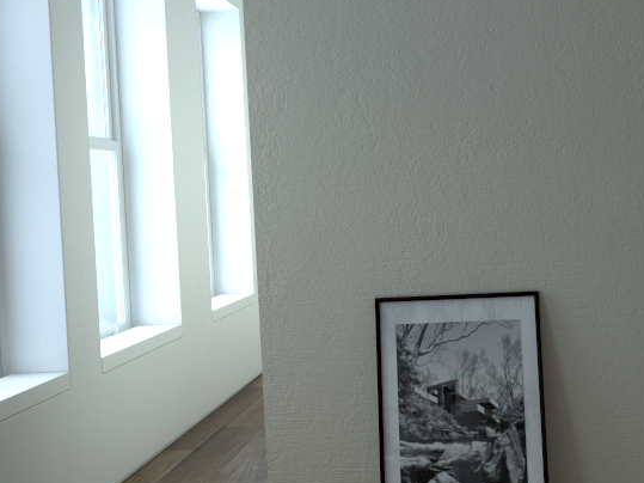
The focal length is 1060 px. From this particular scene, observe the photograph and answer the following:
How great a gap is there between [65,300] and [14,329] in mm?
276

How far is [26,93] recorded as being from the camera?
16.7 feet

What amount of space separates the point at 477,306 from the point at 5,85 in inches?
95.8

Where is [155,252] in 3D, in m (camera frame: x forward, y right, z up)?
(6.86, -1.04, -0.07)

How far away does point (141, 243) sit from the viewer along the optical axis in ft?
22.6

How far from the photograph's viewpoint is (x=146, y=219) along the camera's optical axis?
22.5 feet

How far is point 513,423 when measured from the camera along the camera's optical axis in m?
4.39

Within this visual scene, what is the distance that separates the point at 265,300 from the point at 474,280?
91 centimetres

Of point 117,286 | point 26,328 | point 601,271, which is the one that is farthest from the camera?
point 117,286

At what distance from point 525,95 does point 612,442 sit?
1.53m

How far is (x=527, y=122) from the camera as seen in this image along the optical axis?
4426 mm

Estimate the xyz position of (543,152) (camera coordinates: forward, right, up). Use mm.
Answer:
(4421, 936, 377)

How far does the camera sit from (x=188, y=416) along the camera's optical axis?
22.6ft

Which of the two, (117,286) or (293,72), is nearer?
(293,72)

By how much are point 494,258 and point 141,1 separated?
337 cm

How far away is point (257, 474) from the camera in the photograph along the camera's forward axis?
565cm

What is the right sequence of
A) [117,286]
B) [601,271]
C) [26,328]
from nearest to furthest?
[601,271]
[26,328]
[117,286]

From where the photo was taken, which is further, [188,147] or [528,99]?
[188,147]

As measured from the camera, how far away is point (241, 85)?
345 inches

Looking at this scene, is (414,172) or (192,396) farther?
(192,396)

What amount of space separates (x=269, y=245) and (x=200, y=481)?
160cm

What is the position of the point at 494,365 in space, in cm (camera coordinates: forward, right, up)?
(443, 72, -52)

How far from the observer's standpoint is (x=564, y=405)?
446 centimetres
